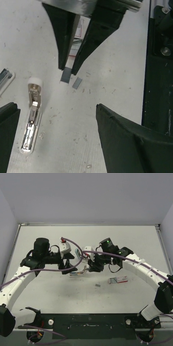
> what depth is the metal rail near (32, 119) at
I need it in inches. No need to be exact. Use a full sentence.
In camera coordinates, the metal rail near (32, 119) has a depth of 13 inches.
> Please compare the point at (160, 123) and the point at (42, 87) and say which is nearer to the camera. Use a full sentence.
Between the point at (160, 123) and the point at (42, 87), the one that comes first in depth is the point at (42, 87).
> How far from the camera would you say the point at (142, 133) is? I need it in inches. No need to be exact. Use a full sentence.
The distance between the camera and the point at (142, 133) comes out to 3 inches.
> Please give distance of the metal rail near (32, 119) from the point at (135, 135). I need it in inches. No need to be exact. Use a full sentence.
The estimated distance from the point at (135, 135) to the metal rail near (32, 119) is 12 inches.
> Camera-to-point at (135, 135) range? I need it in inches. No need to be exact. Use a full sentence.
Measured from the camera, the point at (135, 135) is 3 inches away.
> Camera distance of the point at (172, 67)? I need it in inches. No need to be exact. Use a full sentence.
Along the camera's viewing axis, the point at (172, 67) is 19 inches out.
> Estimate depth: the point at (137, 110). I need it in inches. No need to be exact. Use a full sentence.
From the lens, the point at (137, 110) is about 16 inches away.
